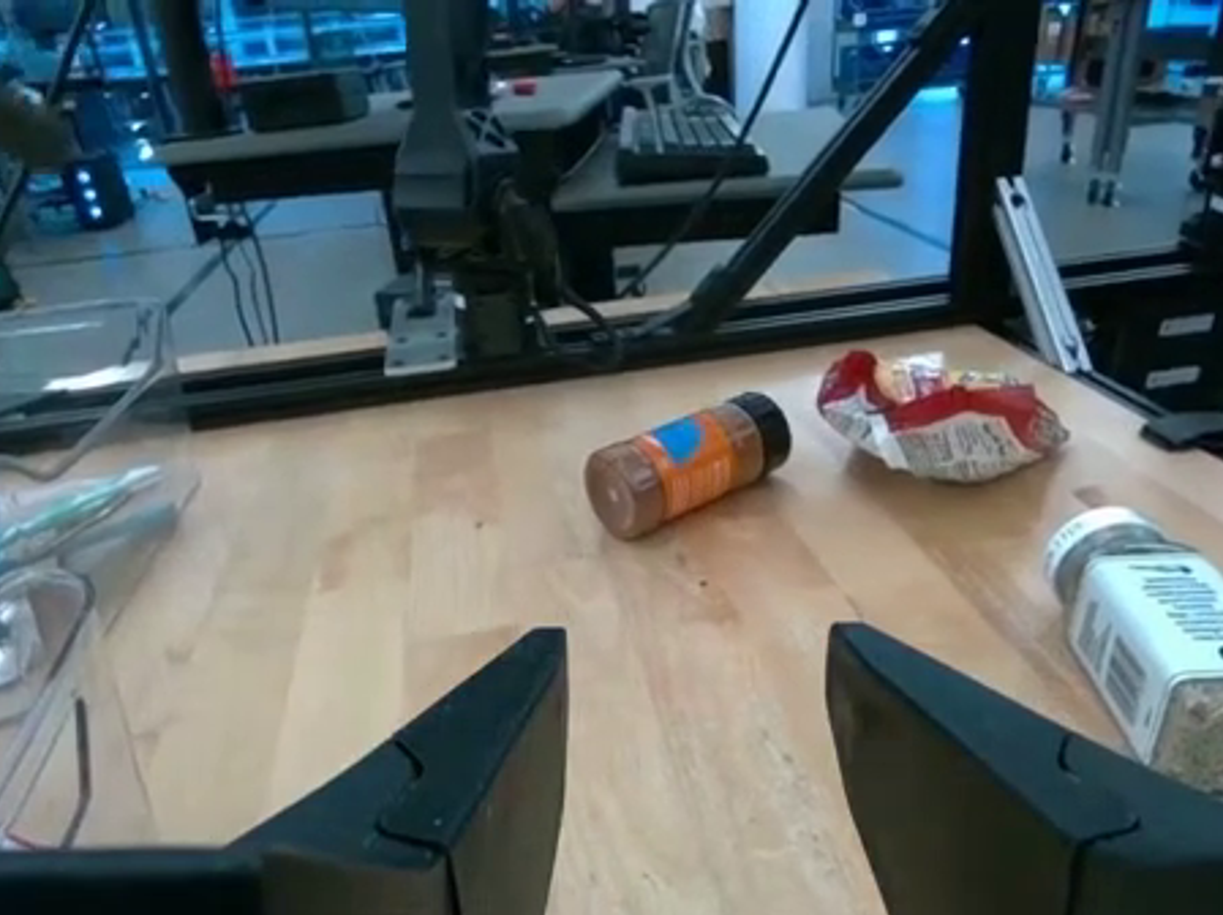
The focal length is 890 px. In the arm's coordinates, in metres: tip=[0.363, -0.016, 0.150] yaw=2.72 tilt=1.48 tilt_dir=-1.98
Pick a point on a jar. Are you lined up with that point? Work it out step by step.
Jar: pixel (1186, 654)
Where the gripper would land, going straight down: below the image
Offset right in the image ≈ 0.155 m
Offset up in the image ≈ 0.131 m
Image right, in the arm's axes = (cos(yaw), sin(yaw)) = (cos(2.72), sin(2.72)) = (-0.912, 0.409)
Image up, in the arm's axes = (-sin(yaw), cos(yaw)) = (-0.409, -0.912)
Move = offset right × image right + offset up × image up = 0.155 × (-0.912, 0.409) + 0.131 × (-0.409, -0.912) = (-0.195, -0.056) m
New position = tip + move = (0.363, -0.016) + (-0.195, -0.056) = (0.168, -0.072) m
Length of the move = √((-0.195)² + (-0.056)²) = 0.203 m
Lined up (within 0.02 m)? 0.203 ≥ 0.02, so no
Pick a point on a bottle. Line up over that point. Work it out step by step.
Bottle: pixel (682, 467)
Where the gripper would land, going straight down: below the image
Offset right in the image ≈ 0.013 m
Offset up in the image ≈ 0.294 m
Image right, in the arm's axes = (cos(yaw), sin(yaw)) = (cos(2.72), sin(2.72)) = (-0.912, 0.409)
Image up, in the arm's axes = (-sin(yaw), cos(yaw)) = (-0.409, -0.912)
Move = offset right × image right + offset up × image up = 0.013 × (-0.912, 0.409) + 0.294 × (-0.409, -0.912) = (-0.132, -0.263) m
New position = tip + move = (0.363, -0.016) + (-0.132, -0.263) = (0.231, -0.279) m
Length of the move = √((-0.132)² + (-0.263)²) = 0.294 m
Lined up to begin with (within 0.02 m)? 0.294 ≥ 0.02, so no
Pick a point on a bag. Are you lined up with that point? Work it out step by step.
Bag: pixel (946, 412)
Where the gripper would land, going straight down: below the image
Offset right in the image ≈ 0.131 m
Offset up in the image ≈ 0.282 m
Image right, in the arm's axes = (cos(yaw), sin(yaw)) = (cos(2.72), sin(2.72)) = (-0.912, 0.409)
Image up, in the arm's axes = (-sin(yaw), cos(yaw)) = (-0.409, -0.912)
Move = offset right × image right + offset up × image up = 0.131 × (-0.912, 0.409) + 0.282 × (-0.409, -0.912) = (-0.235, -0.204) m
New position = tip + move = (0.363, -0.016) + (-0.235, -0.204) = (0.128, -0.220) m
Length of the move = √((-0.235)² + (-0.204)²) = 0.311 m
Lined up (within 0.02 m)? 0.311 ≥ 0.02, so no
